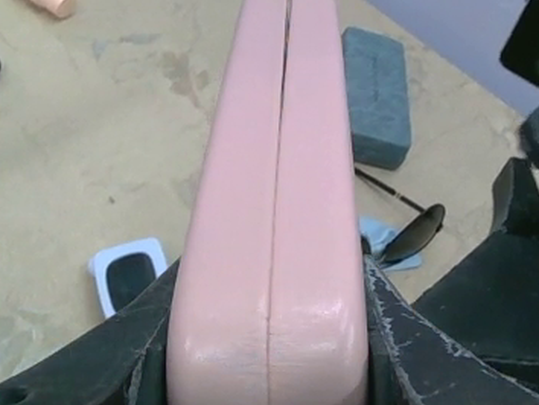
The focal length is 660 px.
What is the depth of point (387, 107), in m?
0.615
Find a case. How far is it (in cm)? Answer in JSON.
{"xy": [274, 172], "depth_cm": 11.9}
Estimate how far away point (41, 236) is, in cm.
45.0
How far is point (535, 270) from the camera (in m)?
0.240
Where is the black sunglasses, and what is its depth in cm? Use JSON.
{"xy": [413, 232], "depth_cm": 53.4}
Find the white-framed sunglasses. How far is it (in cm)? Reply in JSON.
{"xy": [131, 271], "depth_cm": 42.9}
